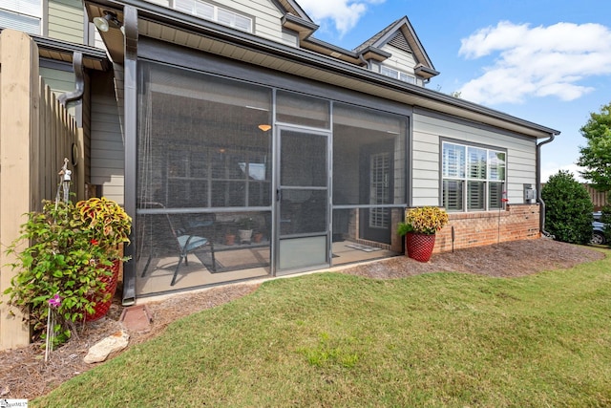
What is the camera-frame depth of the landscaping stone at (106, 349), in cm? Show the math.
Edge pixels: (84, 362), (128, 334)
Real size across the line of sight ≈ 39.7 cm
Size in the image = sqrt((128 - 84)^2 + (362 - 334)^2) = 52 px
Focal length ≈ 270 px
Depth = focal length * real size / size in the image = 270 * 39.7 / 52 = 206.1 cm
